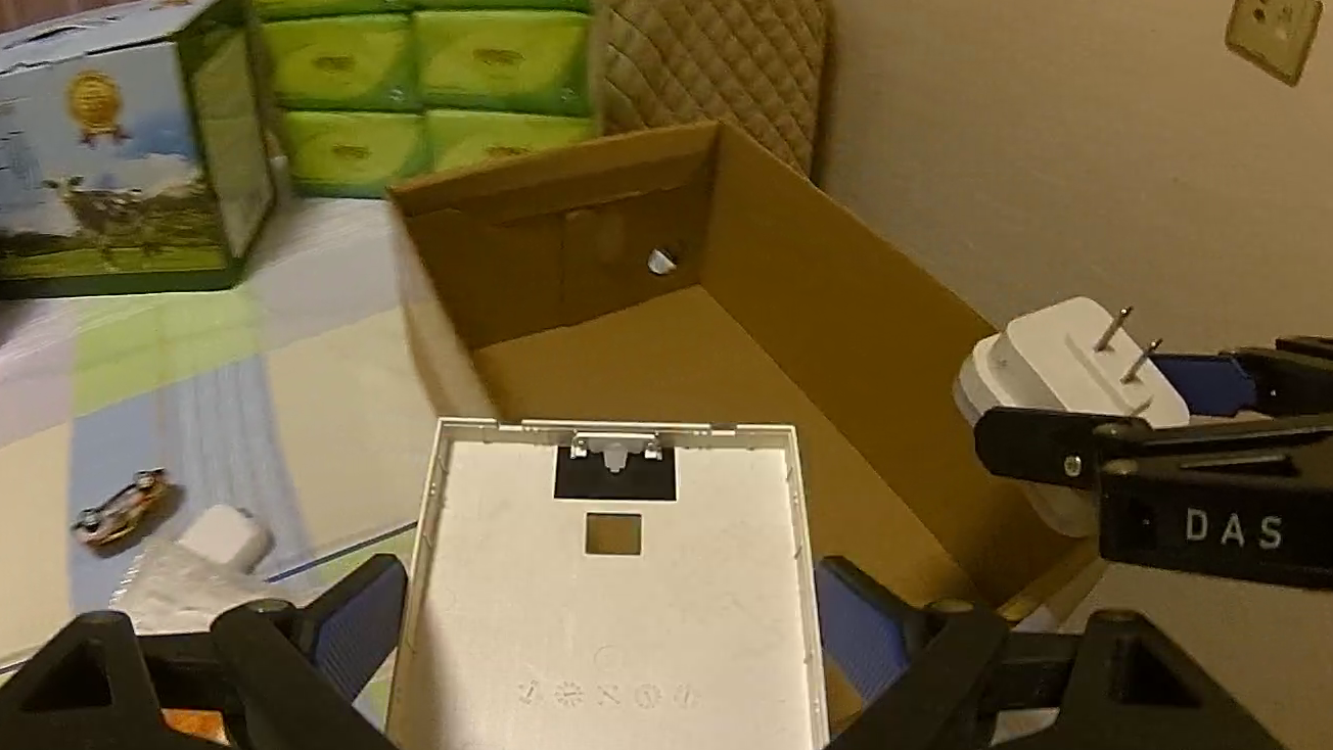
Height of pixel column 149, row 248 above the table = 0.042 meters
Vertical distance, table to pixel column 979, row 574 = 0.019 meters
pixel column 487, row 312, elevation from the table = 0.032 meters
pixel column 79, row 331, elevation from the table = 0.000 meters
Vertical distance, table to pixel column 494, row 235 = 0.086 meters
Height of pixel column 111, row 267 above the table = 0.027 meters
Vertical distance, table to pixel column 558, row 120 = 0.086 meters
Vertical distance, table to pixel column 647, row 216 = 0.075 meters
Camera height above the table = 0.326 meters
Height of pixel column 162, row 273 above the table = 0.019 meters
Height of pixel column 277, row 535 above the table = 0.000 meters
